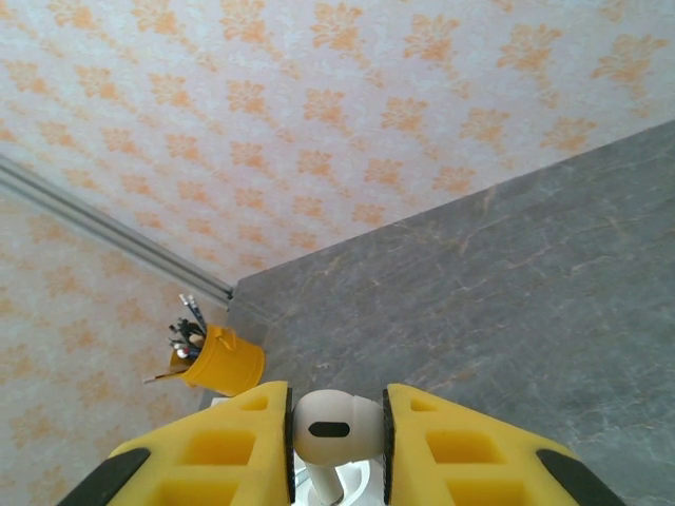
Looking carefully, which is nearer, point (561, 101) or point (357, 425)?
point (357, 425)

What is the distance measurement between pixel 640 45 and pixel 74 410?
877 millimetres

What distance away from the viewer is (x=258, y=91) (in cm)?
48.3

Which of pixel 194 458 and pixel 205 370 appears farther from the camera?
pixel 205 370

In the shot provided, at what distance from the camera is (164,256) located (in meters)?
0.81

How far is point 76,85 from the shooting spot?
0.51m

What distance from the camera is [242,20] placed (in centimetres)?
41.6

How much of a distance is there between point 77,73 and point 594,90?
0.59 meters

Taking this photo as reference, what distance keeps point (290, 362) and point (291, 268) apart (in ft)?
0.63

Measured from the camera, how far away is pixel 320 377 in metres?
0.58

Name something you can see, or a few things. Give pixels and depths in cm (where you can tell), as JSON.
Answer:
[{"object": "case", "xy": [364, 492]}, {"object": "white earbud", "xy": [335, 433], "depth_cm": 8.3}]

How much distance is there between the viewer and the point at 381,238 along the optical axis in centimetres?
64.3

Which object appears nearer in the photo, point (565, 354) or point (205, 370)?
point (565, 354)

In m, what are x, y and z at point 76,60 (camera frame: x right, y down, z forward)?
(-0.313, -0.223, 0.482)

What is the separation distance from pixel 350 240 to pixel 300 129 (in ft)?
0.75

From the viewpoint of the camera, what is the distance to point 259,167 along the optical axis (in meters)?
0.59

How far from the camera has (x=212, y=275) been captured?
0.88m

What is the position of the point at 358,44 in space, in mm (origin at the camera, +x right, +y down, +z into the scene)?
(17, -210, 420)
